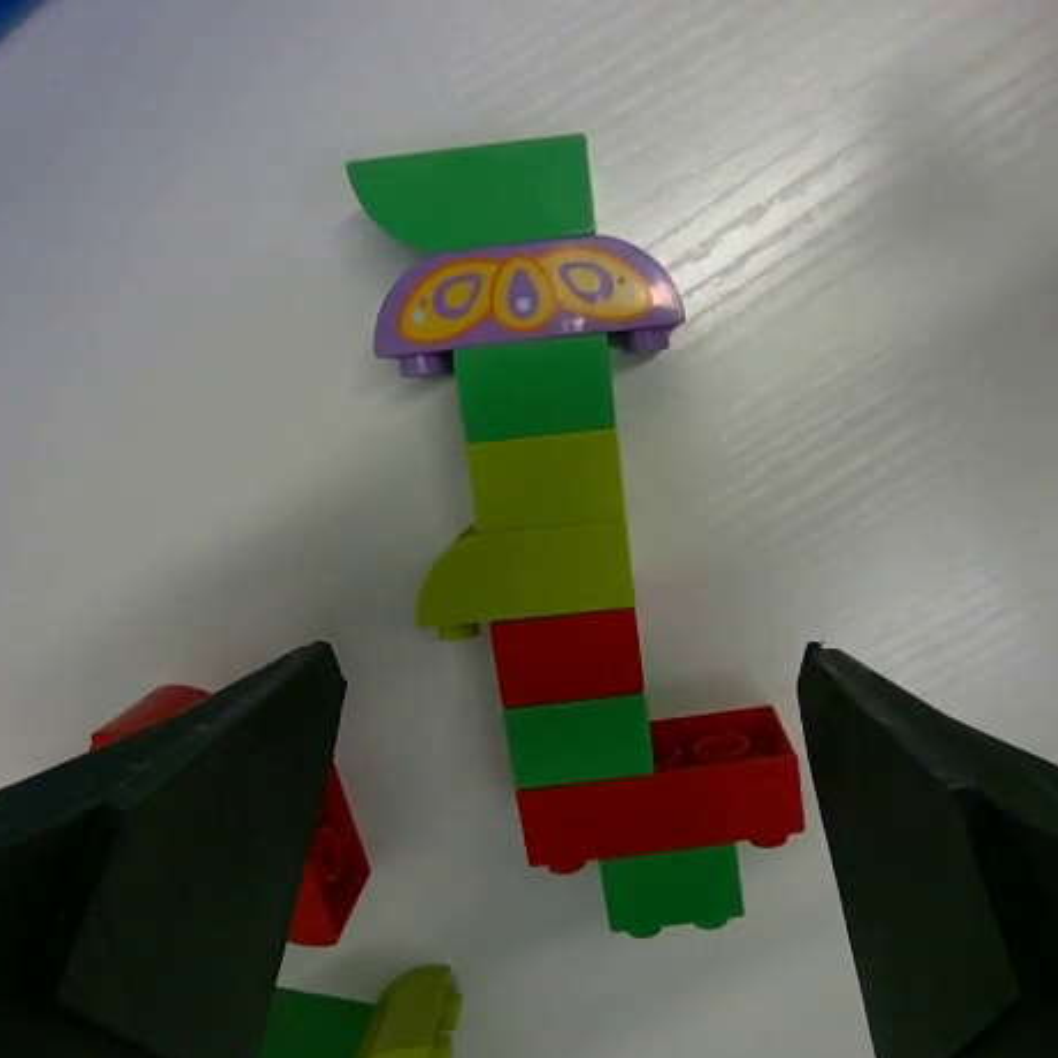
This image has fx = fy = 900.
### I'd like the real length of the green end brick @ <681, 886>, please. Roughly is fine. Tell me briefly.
Around 31 millimetres, longest side.

